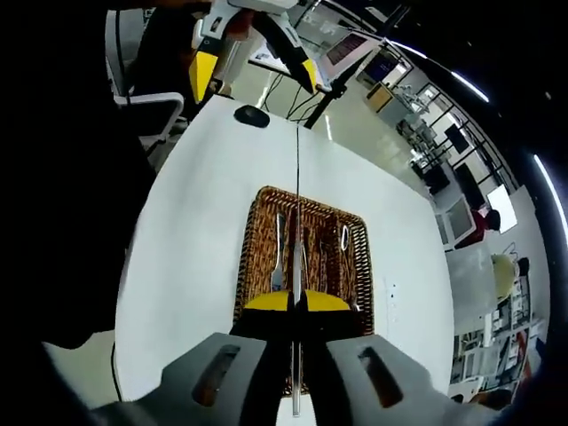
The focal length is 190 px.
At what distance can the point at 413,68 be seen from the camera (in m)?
3.916

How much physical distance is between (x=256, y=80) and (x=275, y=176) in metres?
2.650

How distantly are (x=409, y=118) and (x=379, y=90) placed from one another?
1235 millimetres

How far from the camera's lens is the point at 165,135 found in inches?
24.18

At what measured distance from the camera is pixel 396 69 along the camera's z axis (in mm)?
4251

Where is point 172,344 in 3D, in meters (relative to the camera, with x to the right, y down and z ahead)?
(-0.178, 0.201, 0.172)

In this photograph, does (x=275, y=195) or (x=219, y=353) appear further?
(x=275, y=195)

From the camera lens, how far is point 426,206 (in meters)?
0.839

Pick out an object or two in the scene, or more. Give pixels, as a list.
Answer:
- knife [297, 257]

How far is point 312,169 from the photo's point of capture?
49.5 centimetres

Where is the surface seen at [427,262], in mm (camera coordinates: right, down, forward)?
(528, 221, 589)

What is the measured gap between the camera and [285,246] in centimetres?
34.0

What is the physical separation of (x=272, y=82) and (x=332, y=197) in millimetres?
2751

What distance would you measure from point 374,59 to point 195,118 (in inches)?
265.36

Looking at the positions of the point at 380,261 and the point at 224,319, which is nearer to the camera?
the point at 224,319

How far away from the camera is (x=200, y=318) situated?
21.7 cm

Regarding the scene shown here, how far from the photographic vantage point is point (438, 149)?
3866mm

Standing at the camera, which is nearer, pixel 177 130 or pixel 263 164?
pixel 263 164
